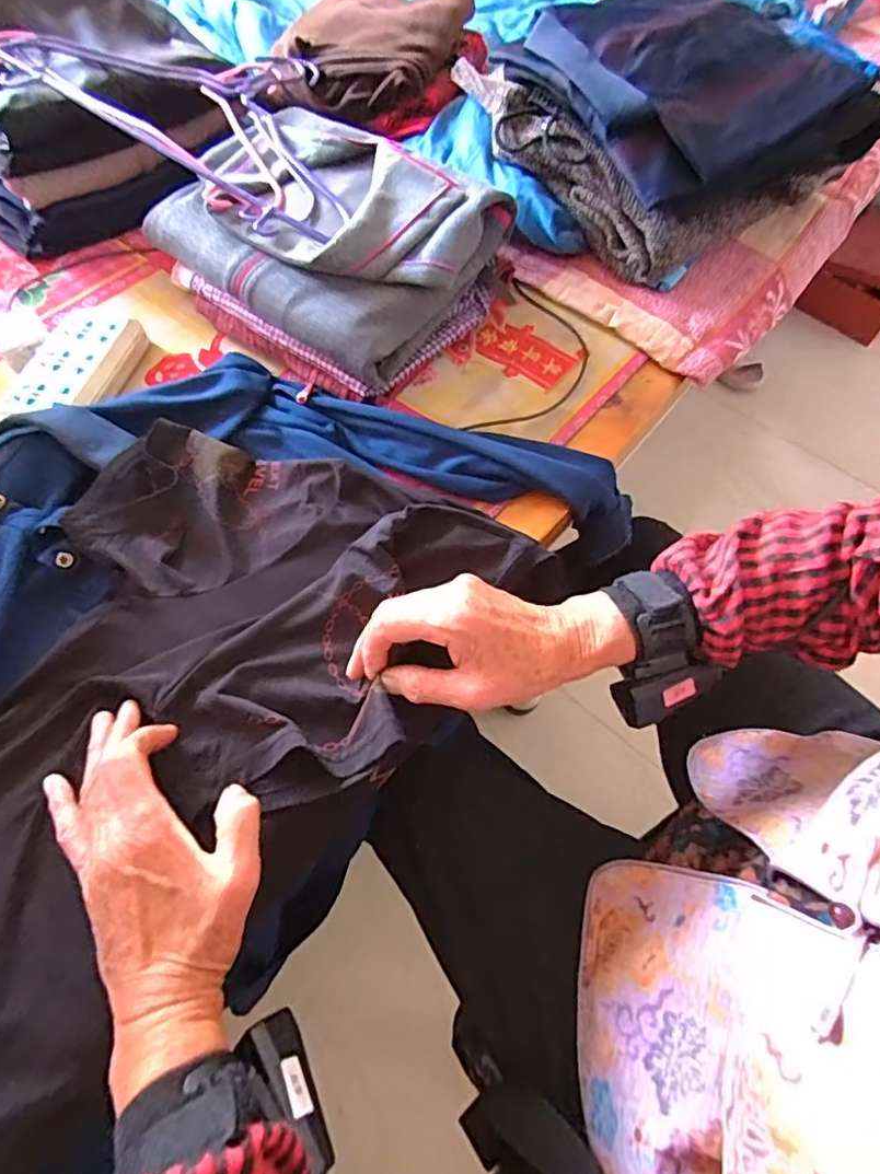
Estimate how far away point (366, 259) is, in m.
0.541
